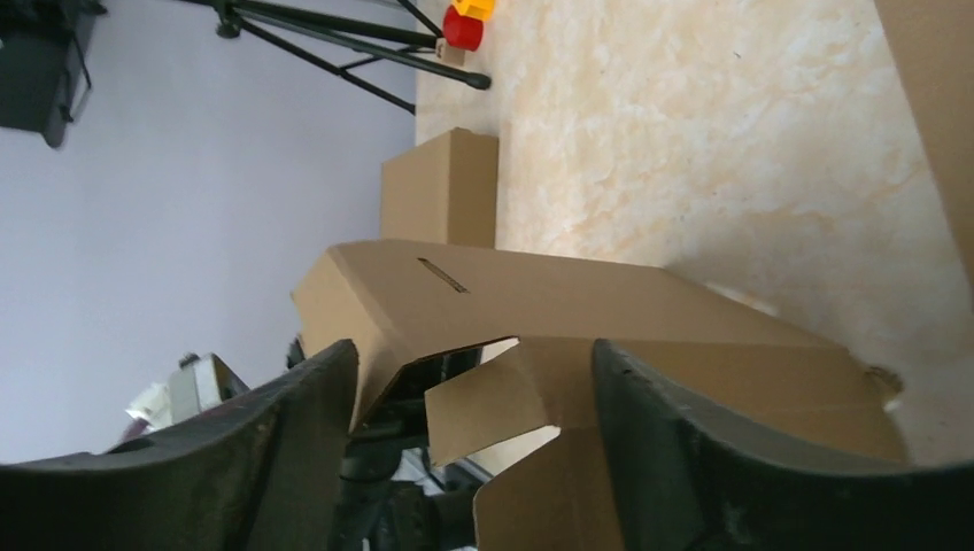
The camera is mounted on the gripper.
how far forward must the claw go to be level with the cardboard at [928, 25]
Use inches. A rough figure will do. 5
How far must the arm move sideways so the gripper is aligned with the cardboard at [928, 25], in inches? A rough figure will do. Count right as positive. 7
Would the gripper still be short of the plain brown corrugated paper box at [420, 299] after advancing 0.52 in in the direction it points? yes
